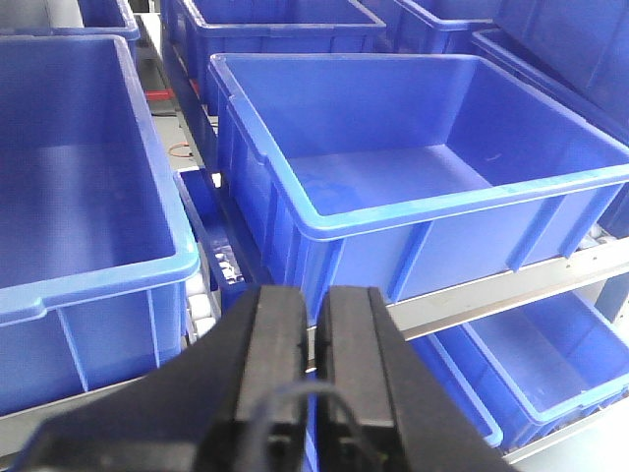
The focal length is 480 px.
Does the surface at <607, 108> or the surface at <262, 427> sit farther from the camera?
1) the surface at <262, 427> 2) the surface at <607, 108>
Answer: 2
How far back from the lens is the surface at <154, 162>?
1) 104.9 centimeters 2) 49.0 centimeters 3) 22.9 centimeters
Answer: 2
Would you say the surface at <37, 406> or the surface at <396, 296> is farther from the camera?
1) the surface at <396, 296> 2) the surface at <37, 406>
Answer: 1
Is the surface at <120, 89> nearer the camera than the surface at <385, 291> is?
1) No 2) Yes
Answer: 1
Please determine how far apart the surface at <607, 108> and the surface at <120, 89> are.
1) 13.4 centimeters 2) 23.4 centimeters 3) 71.0 centimeters 4) 40.8 centimeters
Answer: 3
